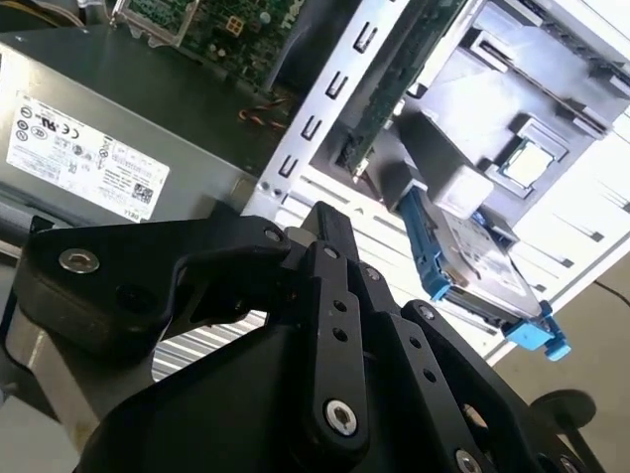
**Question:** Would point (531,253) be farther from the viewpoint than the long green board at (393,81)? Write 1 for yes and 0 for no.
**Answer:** 1

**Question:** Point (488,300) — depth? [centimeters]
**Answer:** ~25.8 centimeters

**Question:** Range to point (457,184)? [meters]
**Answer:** ~0.225 meters

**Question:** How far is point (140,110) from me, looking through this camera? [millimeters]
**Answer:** ~199 millimeters

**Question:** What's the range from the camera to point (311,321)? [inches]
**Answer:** ~3.3 inches

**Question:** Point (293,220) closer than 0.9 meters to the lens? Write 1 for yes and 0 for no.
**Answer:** 1

